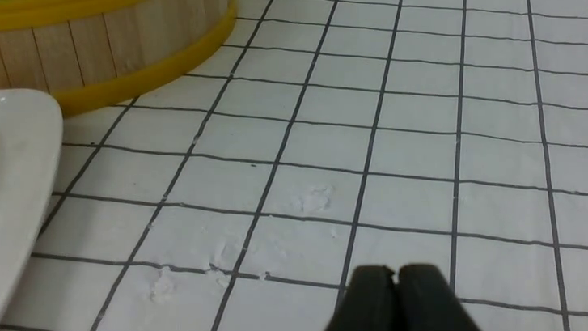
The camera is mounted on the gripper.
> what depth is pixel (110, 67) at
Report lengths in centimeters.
41.5 centimeters.
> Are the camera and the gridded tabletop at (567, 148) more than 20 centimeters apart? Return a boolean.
True
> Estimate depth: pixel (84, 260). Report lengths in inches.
13.0 inches.
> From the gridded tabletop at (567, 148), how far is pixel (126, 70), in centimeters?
24.5 centimeters.
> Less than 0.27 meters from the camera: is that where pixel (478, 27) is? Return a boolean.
False
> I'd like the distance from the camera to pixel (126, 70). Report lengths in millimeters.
421 millimeters.
